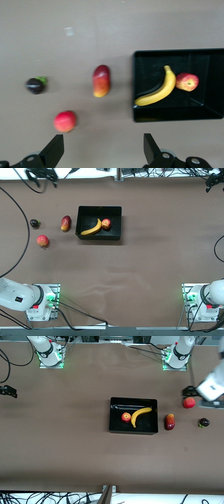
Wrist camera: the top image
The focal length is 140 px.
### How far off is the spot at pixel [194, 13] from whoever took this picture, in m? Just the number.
0.481

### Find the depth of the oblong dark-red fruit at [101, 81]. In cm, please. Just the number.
47.1

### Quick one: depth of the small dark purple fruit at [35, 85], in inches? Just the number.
18.8

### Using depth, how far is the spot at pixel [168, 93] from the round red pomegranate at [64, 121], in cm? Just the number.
40.0

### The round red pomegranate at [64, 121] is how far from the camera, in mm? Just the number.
502

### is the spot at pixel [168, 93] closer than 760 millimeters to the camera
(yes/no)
Yes.

